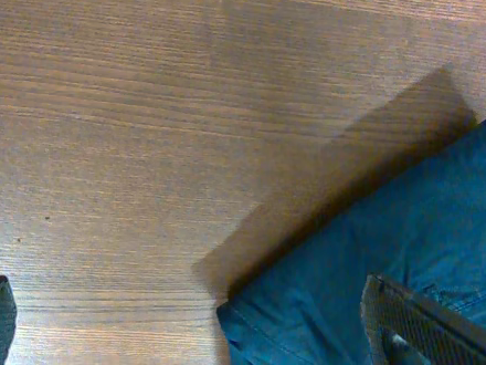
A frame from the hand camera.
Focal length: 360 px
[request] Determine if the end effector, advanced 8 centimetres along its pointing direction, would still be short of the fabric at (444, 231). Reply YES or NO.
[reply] YES
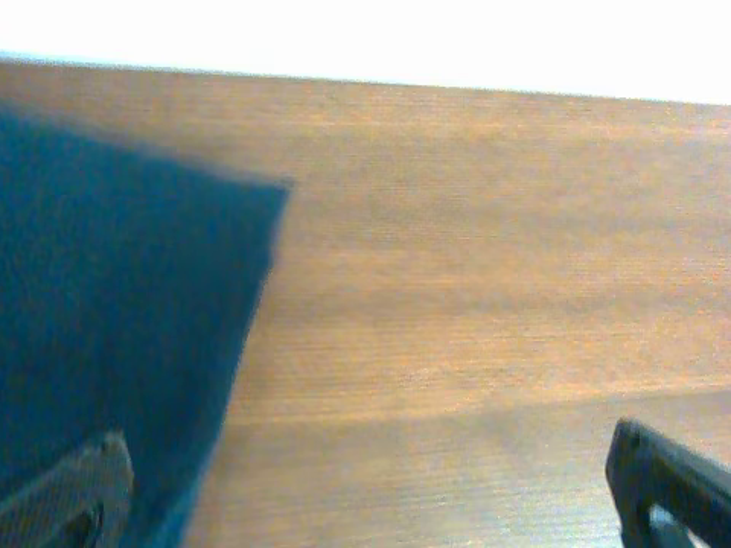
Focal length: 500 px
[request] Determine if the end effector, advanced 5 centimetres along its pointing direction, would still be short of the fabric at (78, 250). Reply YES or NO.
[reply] YES
